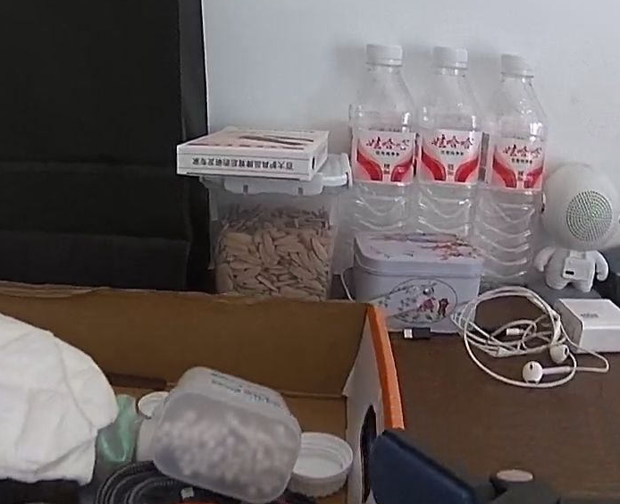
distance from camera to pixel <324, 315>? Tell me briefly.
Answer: Approximately 16.5 in.
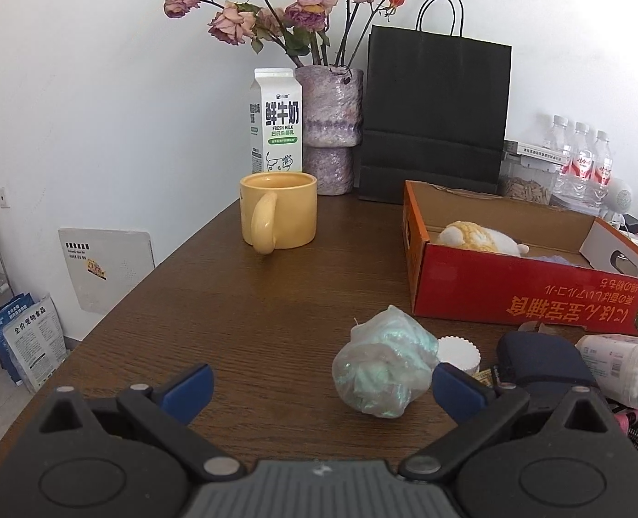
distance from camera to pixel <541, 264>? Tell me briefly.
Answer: Approximately 9.6 in.
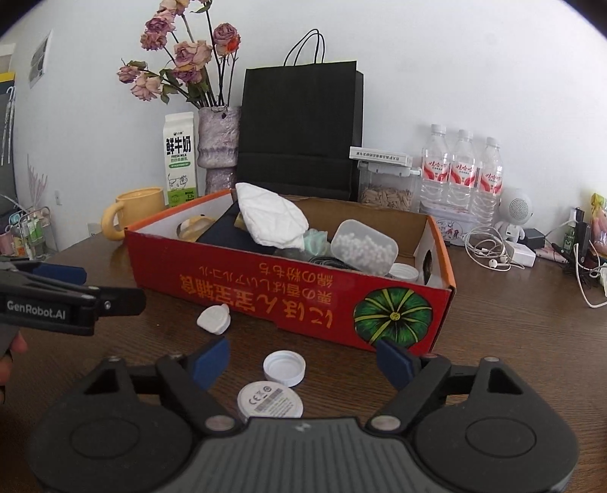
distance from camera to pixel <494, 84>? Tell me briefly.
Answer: Approximately 16.1 in.
